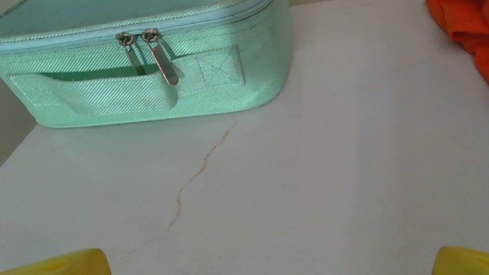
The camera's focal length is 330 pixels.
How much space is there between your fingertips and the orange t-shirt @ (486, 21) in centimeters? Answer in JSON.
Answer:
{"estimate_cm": 27.5}
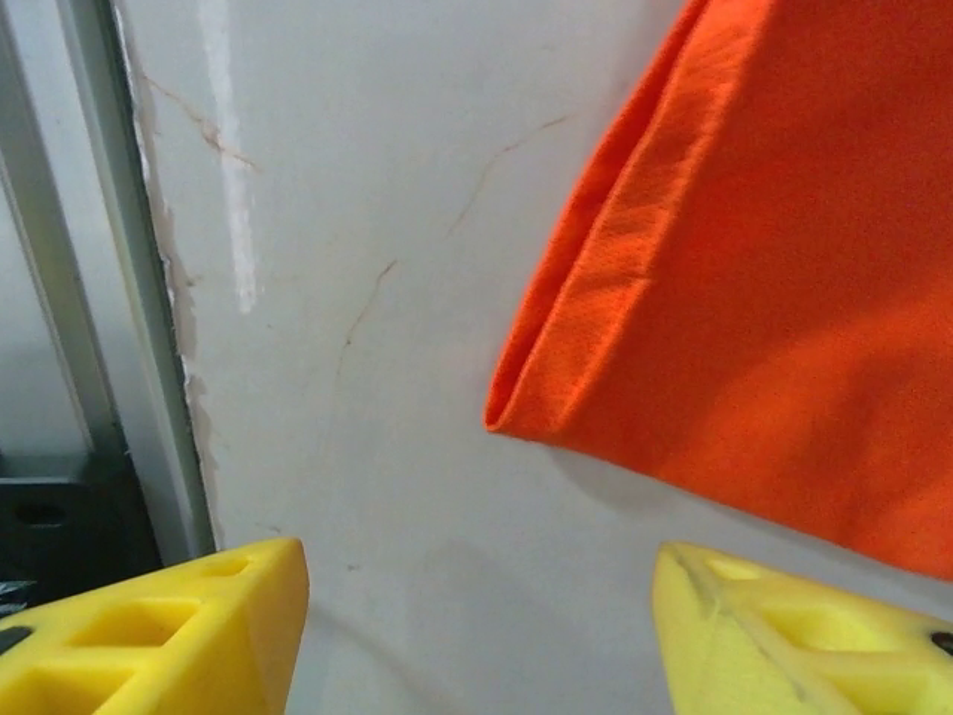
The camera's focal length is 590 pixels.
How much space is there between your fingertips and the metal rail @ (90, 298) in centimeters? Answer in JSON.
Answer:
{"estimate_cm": 9.7}
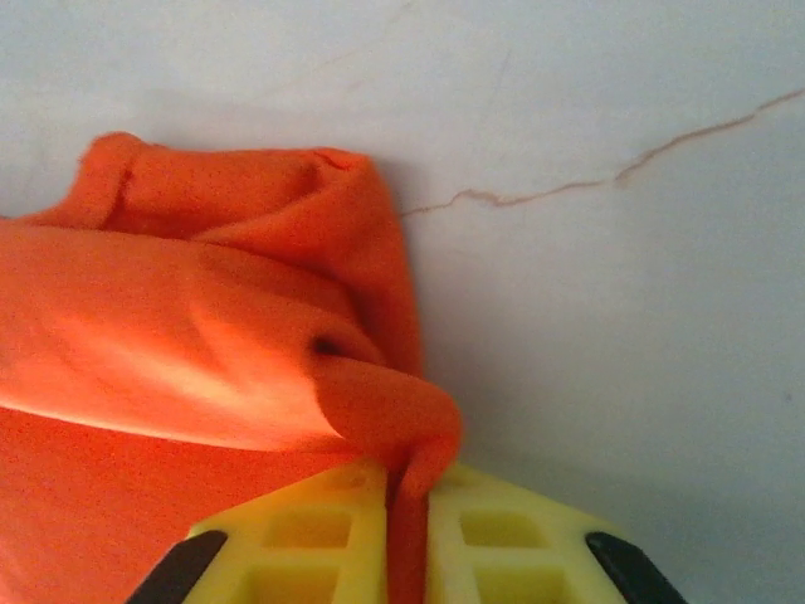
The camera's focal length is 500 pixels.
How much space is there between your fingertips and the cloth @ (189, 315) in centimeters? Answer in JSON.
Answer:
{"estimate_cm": 5.0}
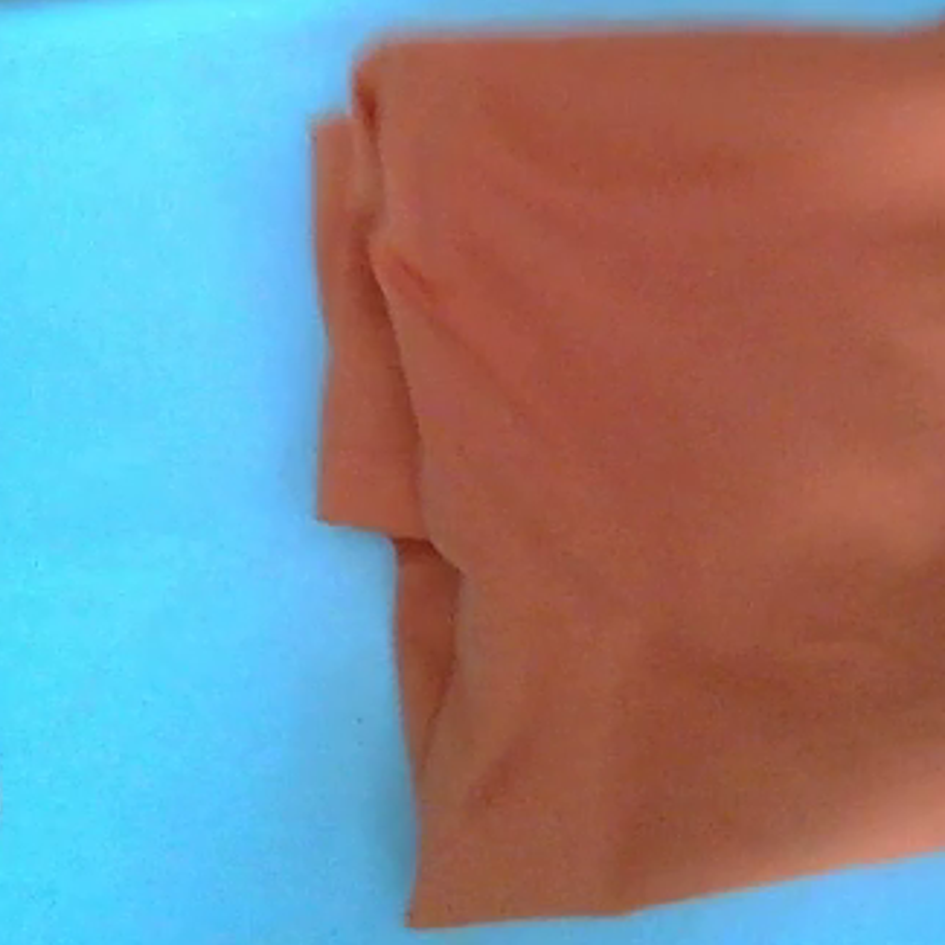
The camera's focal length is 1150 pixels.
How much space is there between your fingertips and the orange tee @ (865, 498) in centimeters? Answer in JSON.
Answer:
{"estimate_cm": 18.7}
